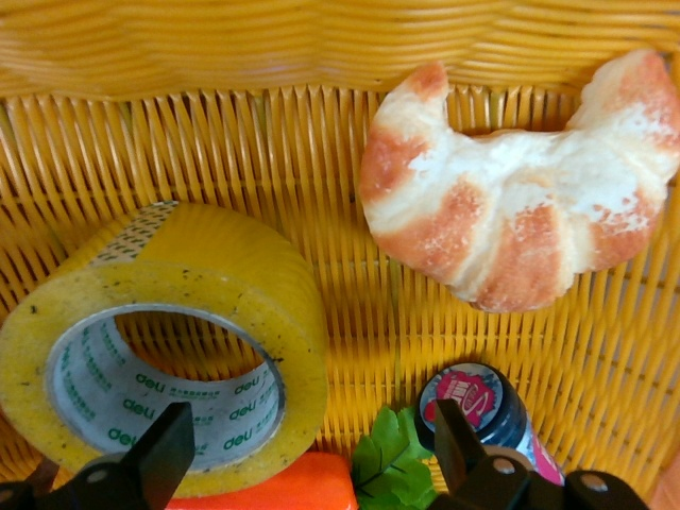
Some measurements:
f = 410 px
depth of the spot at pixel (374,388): 22 cm.
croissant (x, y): (520,201)
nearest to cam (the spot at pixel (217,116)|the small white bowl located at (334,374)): Not found.
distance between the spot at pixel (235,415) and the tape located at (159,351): 5 cm.
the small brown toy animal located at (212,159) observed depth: Not in this picture.
